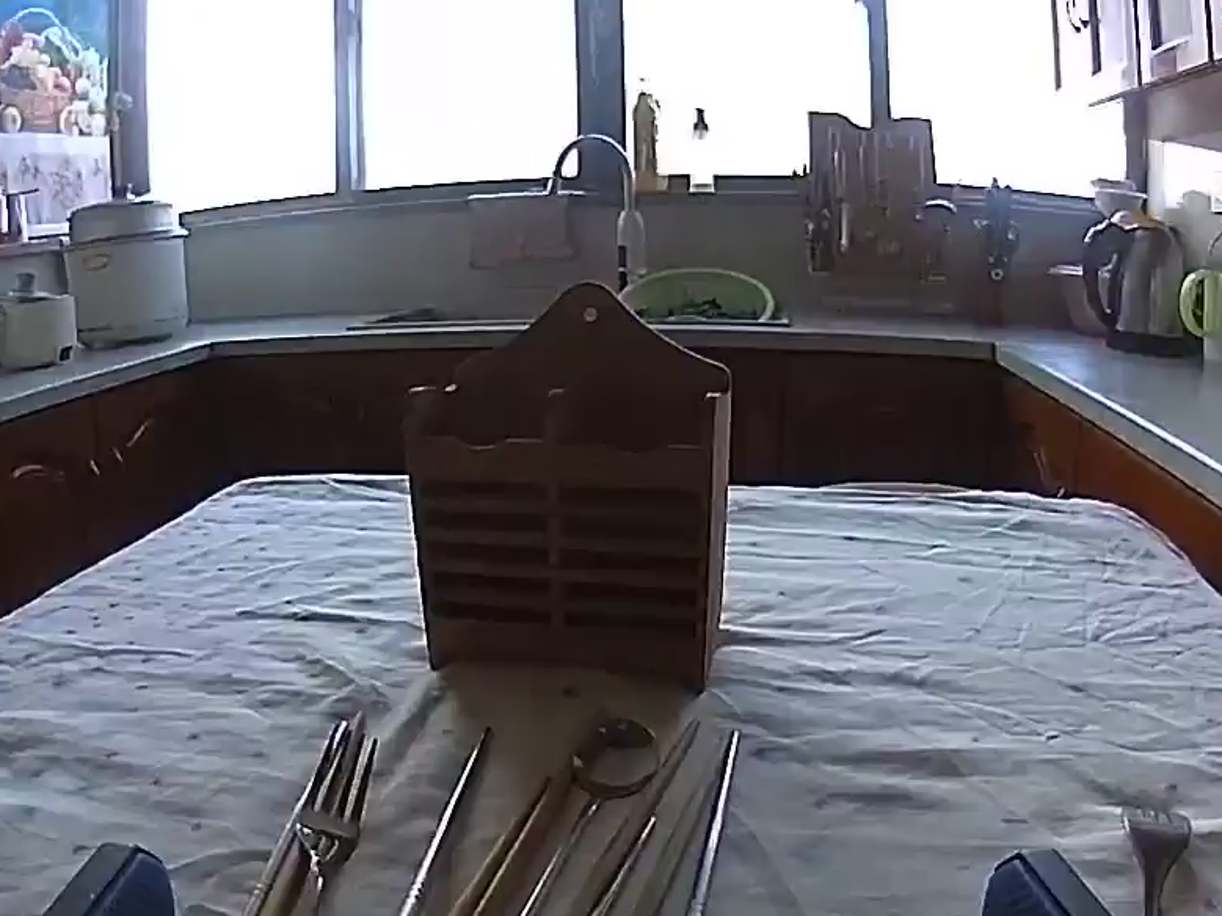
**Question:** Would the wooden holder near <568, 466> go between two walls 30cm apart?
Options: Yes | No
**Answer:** Yes

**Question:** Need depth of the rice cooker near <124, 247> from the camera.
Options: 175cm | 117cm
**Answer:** 175cm

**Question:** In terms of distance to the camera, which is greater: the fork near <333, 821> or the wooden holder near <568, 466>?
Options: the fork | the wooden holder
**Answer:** the wooden holder

